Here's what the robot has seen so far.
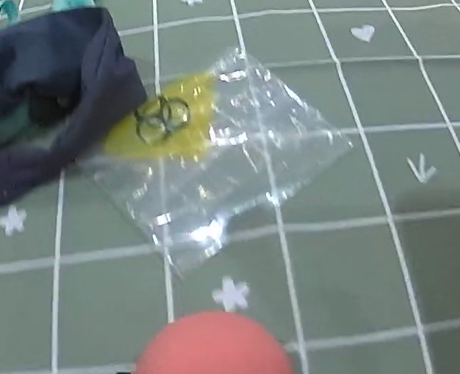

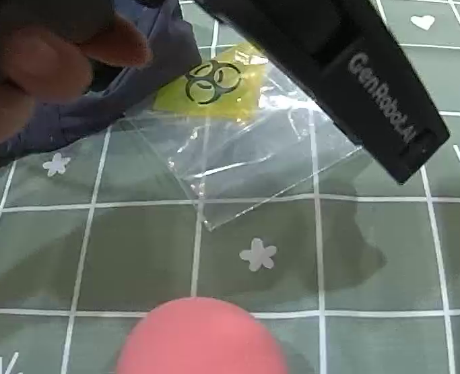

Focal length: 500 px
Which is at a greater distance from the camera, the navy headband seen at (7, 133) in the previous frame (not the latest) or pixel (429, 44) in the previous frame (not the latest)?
Pixel (429, 44) in the previous frame (not the latest).
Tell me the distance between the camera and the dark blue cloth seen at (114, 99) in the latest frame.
0.225m.
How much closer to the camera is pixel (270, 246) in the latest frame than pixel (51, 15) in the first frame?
0.040m.
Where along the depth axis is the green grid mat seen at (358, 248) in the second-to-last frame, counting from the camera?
0.194m.
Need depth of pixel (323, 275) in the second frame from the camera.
0.179m.
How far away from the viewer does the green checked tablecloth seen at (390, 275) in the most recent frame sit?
0.176m.
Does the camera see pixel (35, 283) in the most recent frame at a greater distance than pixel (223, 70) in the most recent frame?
No.
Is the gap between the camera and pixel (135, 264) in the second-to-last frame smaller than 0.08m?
No.
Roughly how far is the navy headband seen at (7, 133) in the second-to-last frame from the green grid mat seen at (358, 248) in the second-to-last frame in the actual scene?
0.164m.
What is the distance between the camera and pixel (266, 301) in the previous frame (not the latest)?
0.184m.
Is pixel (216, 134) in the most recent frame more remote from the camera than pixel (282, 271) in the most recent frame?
Yes.
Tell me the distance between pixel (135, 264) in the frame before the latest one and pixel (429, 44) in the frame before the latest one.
0.200m.
